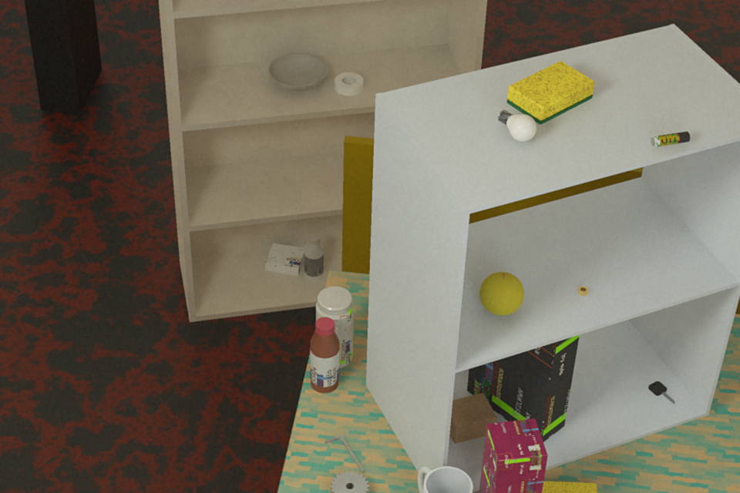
[request] How far are pixel (536,414) and the hex key at (348,448) from each other?
[a] 0.64 m
[b] 0.30 m
[c] 1.39 m
[d] 0.14 m
[reply] b
[request] Is the hex key at (348,448) out past 3 m from the camera?
[a] Yes
[b] No
[reply] b
[request] Quick one: depth of the bottle at (324,357)?
[a] 2.29 m
[b] 4.83 m
[reply] a
